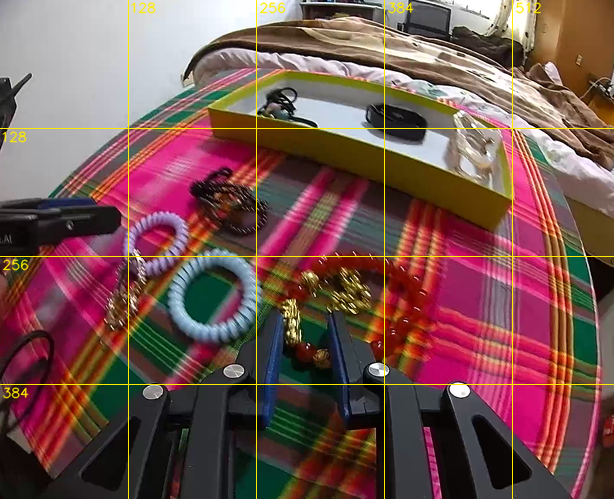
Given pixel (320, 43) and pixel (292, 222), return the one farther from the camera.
pixel (320, 43)
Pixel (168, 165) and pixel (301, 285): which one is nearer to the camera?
pixel (301, 285)
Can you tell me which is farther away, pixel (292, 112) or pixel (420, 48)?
pixel (420, 48)
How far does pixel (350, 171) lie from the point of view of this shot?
about 20.2cm
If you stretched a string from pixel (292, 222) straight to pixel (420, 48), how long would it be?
about 120.7cm
